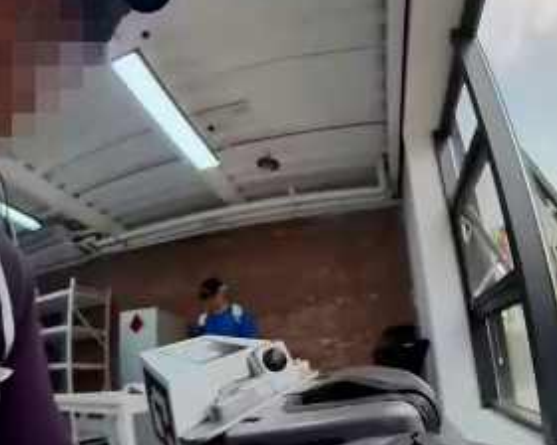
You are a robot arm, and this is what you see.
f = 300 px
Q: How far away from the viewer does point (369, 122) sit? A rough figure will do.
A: 2.5 m
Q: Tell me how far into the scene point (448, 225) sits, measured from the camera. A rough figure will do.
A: 1.8 m
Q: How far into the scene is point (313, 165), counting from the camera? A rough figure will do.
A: 3.0 m
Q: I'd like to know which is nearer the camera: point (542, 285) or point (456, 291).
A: point (542, 285)
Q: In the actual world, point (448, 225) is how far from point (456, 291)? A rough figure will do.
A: 0.5 m
